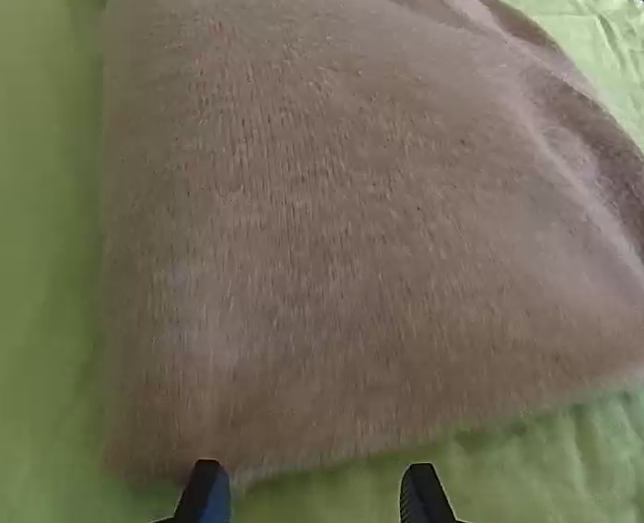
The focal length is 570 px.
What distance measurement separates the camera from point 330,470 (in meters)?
0.15

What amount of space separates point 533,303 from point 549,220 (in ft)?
0.12

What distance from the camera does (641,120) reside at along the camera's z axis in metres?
0.41

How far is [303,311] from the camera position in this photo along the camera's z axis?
0.14 metres

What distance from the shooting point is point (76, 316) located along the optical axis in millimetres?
164

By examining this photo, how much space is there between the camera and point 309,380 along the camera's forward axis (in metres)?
0.14

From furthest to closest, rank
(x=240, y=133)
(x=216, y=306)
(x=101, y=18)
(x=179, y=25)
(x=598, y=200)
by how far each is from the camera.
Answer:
1. (x=101, y=18)
2. (x=598, y=200)
3. (x=179, y=25)
4. (x=240, y=133)
5. (x=216, y=306)

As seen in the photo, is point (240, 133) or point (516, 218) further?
point (516, 218)

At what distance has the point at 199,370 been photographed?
5.03 inches

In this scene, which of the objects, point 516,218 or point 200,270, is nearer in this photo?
point 200,270

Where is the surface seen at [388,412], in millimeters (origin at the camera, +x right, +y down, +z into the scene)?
(17, 38, 140)

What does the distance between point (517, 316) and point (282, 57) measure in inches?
4.37

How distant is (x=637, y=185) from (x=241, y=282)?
181 mm

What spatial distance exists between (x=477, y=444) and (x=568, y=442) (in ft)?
0.13

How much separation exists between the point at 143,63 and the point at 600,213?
17.6 cm

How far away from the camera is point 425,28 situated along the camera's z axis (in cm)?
23.9

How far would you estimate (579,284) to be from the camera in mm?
181

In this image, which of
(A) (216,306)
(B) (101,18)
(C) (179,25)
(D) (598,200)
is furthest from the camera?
(B) (101,18)

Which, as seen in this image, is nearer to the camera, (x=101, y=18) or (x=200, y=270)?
(x=200, y=270)

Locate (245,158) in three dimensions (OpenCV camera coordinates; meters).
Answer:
(-0.021, -0.028, 0.153)

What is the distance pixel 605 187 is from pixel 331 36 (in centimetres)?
12.6

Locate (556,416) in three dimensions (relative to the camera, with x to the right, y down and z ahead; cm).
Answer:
(8.5, 5.4, 18.8)

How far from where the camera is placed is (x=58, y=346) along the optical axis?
15.5cm
